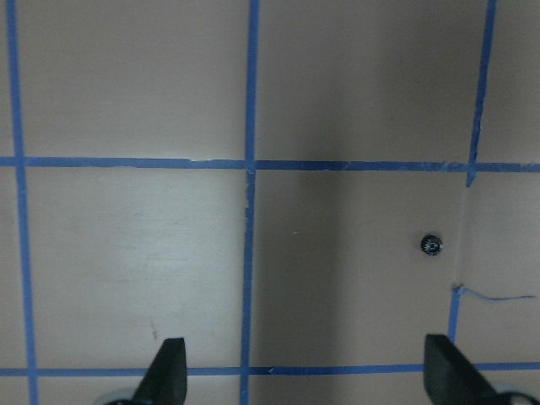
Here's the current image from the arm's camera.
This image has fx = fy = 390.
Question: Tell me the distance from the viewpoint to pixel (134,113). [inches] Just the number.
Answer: 15.9

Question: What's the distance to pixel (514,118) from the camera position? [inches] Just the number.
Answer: 16.6

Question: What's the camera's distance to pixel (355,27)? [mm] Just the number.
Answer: 399

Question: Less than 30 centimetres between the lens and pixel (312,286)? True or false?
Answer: False.

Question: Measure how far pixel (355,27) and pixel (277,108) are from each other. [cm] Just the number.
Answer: 11.4

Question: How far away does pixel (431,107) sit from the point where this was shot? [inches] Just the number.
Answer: 16.4

